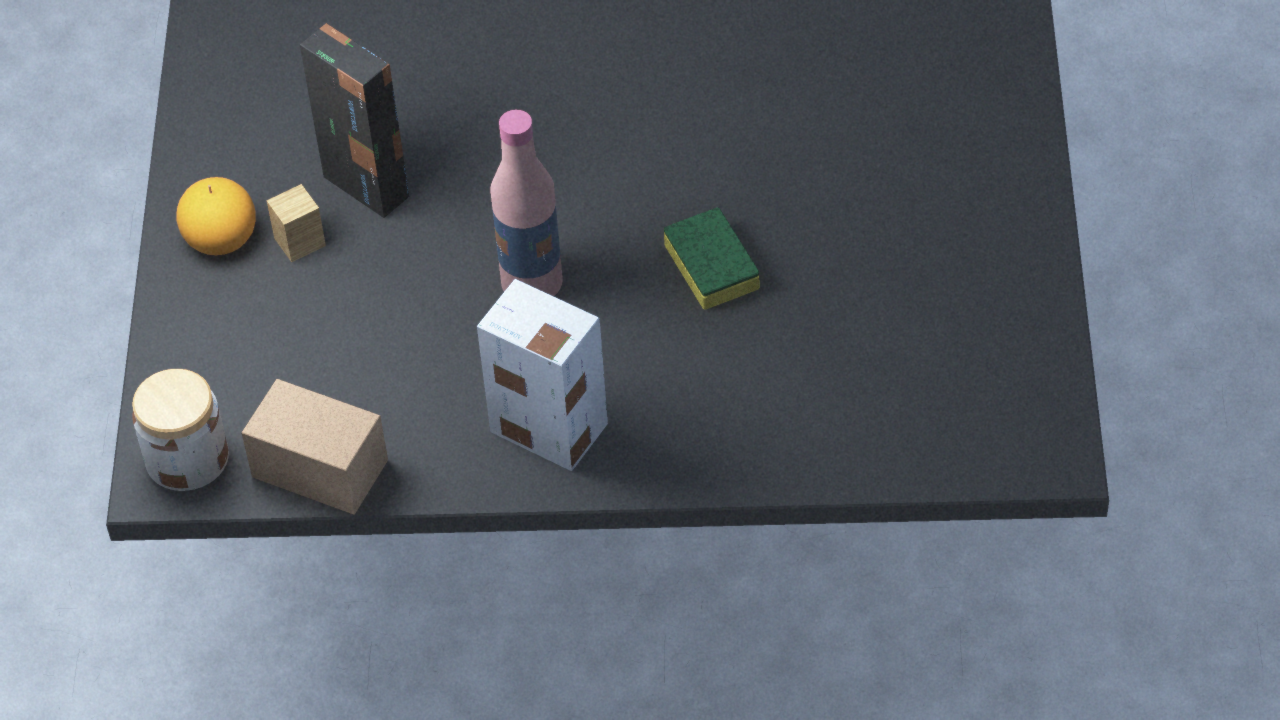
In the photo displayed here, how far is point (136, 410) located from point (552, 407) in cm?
37.9

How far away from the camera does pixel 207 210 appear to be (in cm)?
300.1

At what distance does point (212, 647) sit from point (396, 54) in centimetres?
77.2

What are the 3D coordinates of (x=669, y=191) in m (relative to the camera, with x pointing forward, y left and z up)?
(3.082, -0.029, 0.168)

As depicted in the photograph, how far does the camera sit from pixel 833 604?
11.683 feet

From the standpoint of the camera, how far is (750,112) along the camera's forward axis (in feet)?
10.31

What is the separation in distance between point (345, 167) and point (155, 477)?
0.39 metres

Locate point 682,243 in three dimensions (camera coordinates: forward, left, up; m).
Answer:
(3.005, -0.041, 0.113)

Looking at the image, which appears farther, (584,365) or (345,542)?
(345,542)

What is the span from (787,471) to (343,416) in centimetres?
41.2

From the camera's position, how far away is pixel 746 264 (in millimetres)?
2986

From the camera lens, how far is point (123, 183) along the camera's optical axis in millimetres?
3992

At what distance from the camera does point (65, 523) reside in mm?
3671

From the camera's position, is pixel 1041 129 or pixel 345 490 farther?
pixel 1041 129

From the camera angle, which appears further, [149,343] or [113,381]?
[113,381]

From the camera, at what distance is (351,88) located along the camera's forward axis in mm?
2940

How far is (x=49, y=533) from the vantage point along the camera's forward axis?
3.66 m
